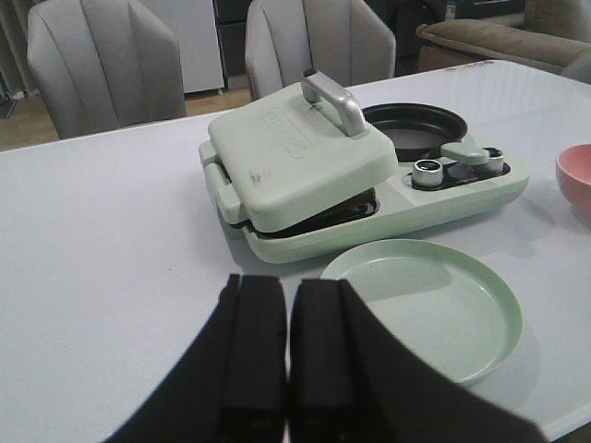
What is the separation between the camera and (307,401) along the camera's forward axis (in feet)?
0.252

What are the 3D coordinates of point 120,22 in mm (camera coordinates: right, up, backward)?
(-611, 620, -1589)

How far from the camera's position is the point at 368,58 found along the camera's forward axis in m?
1.421

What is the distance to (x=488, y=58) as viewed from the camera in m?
1.666

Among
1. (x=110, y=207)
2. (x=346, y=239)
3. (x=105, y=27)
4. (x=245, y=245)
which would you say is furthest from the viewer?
(x=105, y=27)

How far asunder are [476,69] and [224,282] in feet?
2.884

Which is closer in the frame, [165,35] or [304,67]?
[304,67]

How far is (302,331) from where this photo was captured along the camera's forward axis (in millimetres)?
94

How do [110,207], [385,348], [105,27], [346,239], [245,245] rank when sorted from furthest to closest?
[105,27] > [110,207] > [245,245] > [346,239] > [385,348]

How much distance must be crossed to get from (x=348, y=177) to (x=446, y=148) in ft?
0.509

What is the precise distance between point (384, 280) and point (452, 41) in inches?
61.99

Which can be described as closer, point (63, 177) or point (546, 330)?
point (546, 330)

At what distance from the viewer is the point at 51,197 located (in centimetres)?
67.1

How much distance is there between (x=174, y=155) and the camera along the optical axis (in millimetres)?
774

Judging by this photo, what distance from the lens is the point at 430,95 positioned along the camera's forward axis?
953 mm

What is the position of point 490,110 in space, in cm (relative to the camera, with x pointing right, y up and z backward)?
(36.7, 17.1, -86.0)

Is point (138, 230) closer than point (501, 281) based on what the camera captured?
No

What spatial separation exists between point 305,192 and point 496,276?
20.1cm

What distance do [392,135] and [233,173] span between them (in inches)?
10.68

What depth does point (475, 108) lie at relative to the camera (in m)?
0.874

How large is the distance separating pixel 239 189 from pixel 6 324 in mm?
265

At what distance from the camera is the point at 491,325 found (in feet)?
1.341

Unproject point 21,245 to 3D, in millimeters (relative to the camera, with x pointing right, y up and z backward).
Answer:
(-342, -56, -569)
